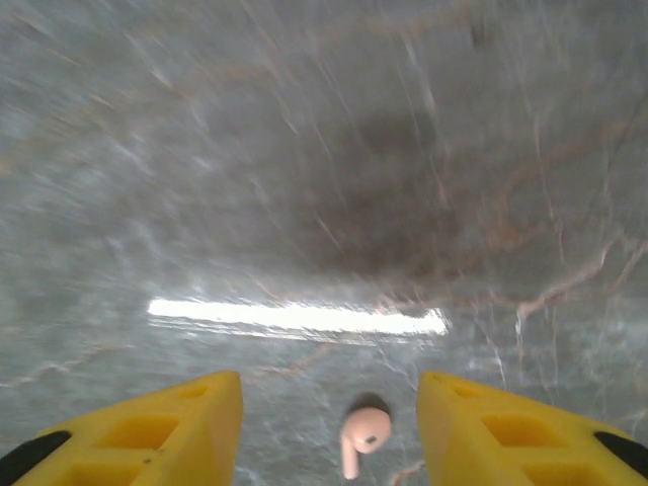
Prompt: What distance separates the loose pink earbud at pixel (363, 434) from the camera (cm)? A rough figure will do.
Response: Roughly 15 centimeters

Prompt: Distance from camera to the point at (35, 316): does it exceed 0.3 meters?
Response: No

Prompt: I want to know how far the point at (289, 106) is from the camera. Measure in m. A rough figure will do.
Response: Roughly 0.13 meters

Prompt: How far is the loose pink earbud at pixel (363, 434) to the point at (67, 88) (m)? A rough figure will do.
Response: Roughly 0.17 meters

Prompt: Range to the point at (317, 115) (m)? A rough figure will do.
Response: Roughly 0.13 meters

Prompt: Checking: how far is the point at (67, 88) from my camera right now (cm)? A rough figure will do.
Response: Roughly 14 centimeters

